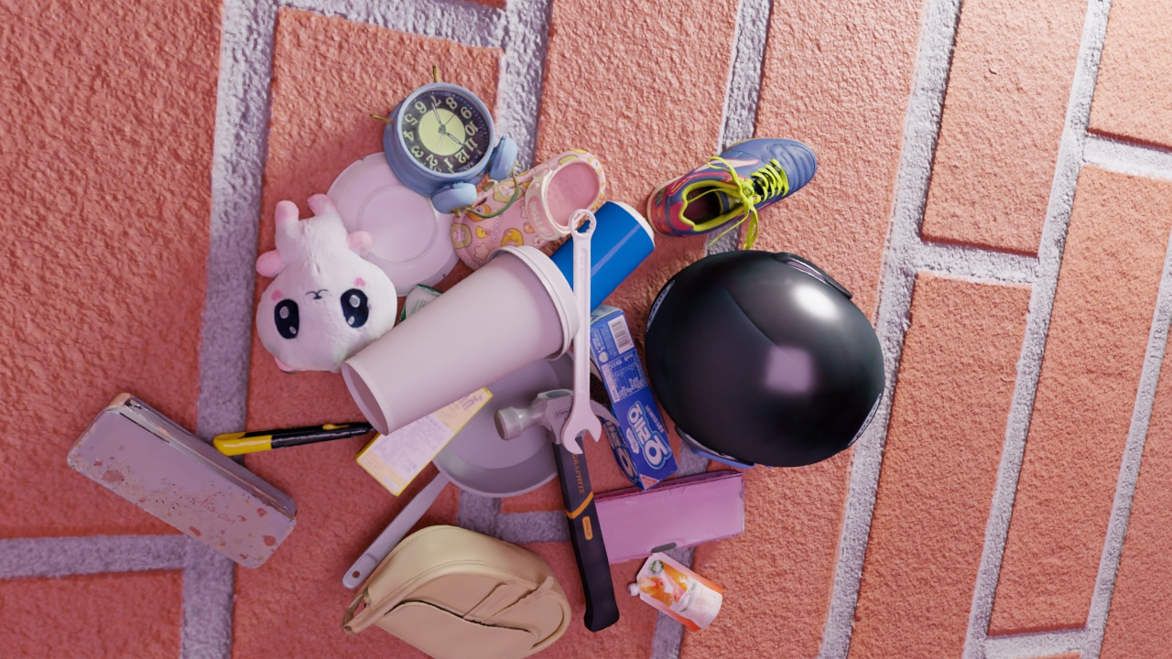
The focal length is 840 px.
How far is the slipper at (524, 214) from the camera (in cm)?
92.5
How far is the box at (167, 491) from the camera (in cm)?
84.2
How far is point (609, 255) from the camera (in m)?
0.92
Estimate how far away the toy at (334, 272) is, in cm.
84.8
